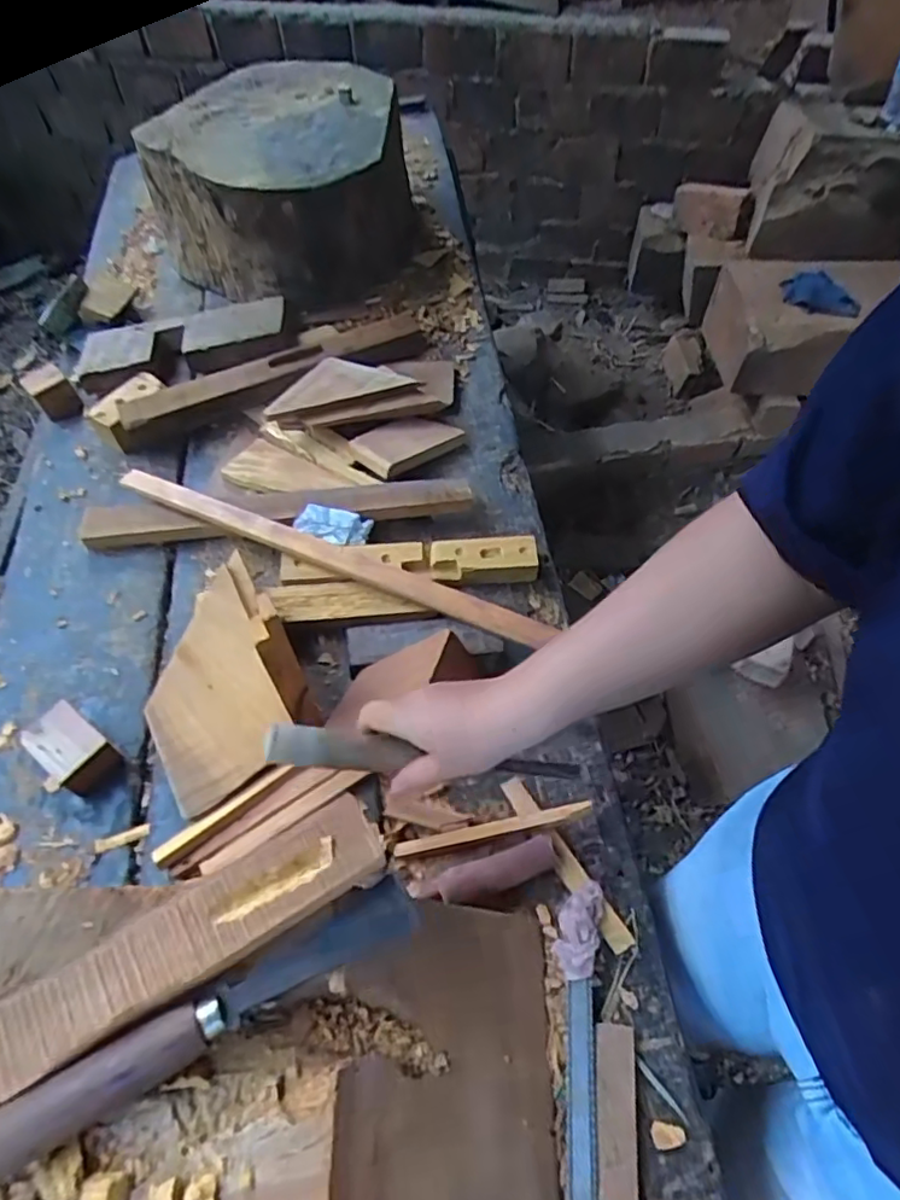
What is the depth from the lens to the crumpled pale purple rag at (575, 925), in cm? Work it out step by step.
Edge pixels: (586, 883), (574, 982)
Actual span across the view ~ 8.2 cm
Span in the image = sqrt((586 - 574)**2 + (982 - 883)**2) = 100 px
Focal length ~ 680 px
Depth = focal length * actual span / span in the image = 680 * 8.2 / 100 = 55.8 cm
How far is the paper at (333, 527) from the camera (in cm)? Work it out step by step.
Edge pixels: (296, 516), (369, 535)
Actual span across the view ~ 8.8 cm
Span in the image = sqrt((369 - 296)**2 + (535 - 516)**2) = 75 px
Depth = focal length * actual span / span in the image = 680 * 8.8 / 75 = 79.8 cm
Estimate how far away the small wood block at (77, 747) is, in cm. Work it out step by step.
Edge pixels: (40, 717), (98, 787)
Actual span across the view ~ 8.8 cm
Span in the image = sqrt((98 - 40)**2 + (787 - 717)**2) = 91 px
Depth = focal length * actual span / span in the image = 680 * 8.8 / 91 = 65.8 cm
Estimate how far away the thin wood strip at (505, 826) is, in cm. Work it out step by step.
Edge pixels: (393, 853), (590, 810)
Actual span across the view ~ 18.0 cm
Span in the image = sqrt((590 - 393)**2 + (853 - 810)**2) = 202 px
Depth = focal length * actual span / span in the image = 680 * 18.0 / 202 = 60.6 cm
